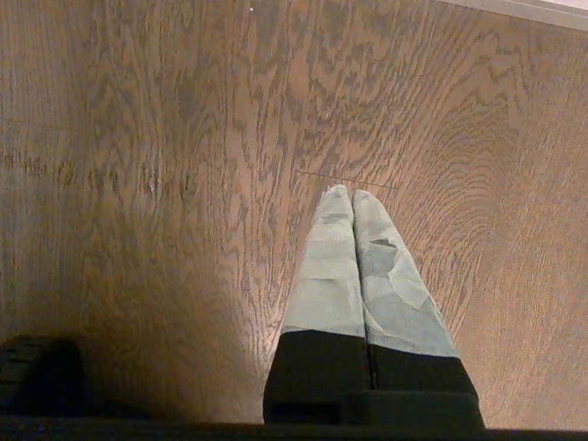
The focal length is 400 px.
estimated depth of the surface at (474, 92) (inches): 18
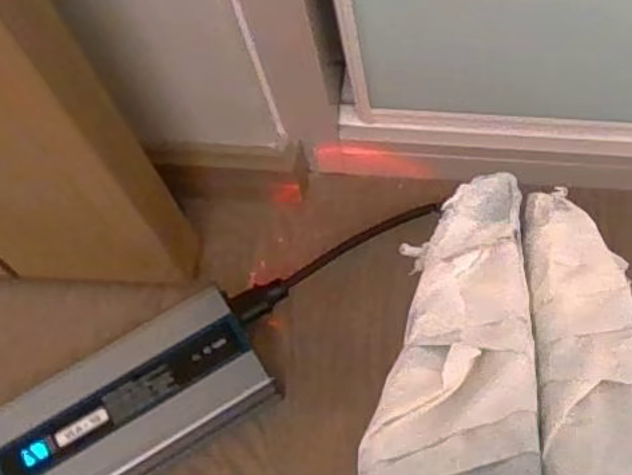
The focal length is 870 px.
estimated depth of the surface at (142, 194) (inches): 25
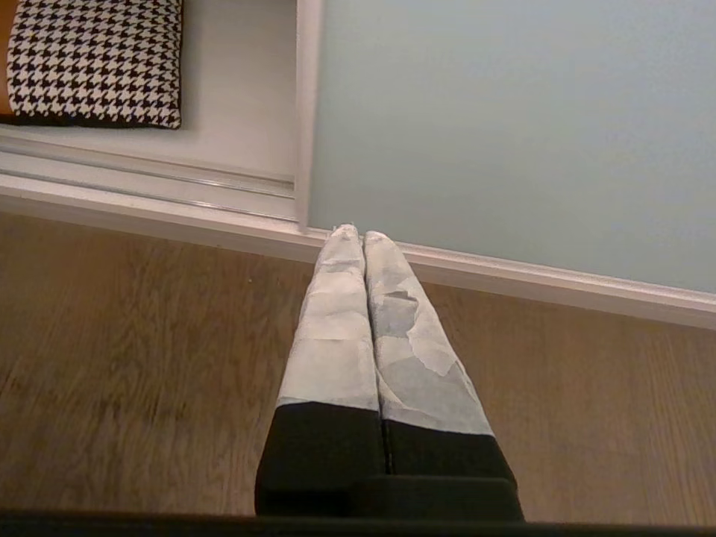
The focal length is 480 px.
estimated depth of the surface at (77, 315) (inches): 27
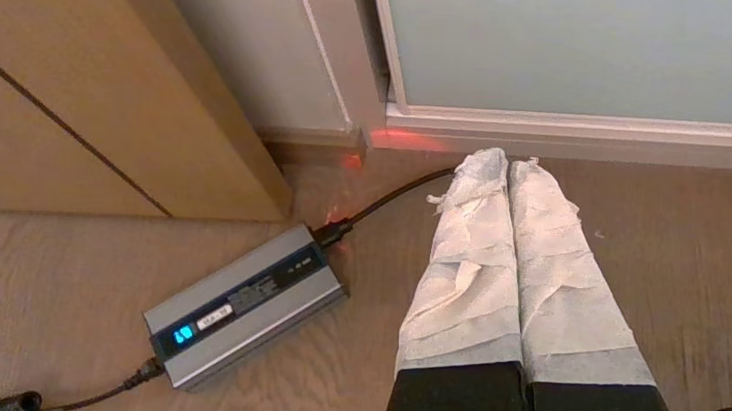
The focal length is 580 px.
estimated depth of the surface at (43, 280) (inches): 32
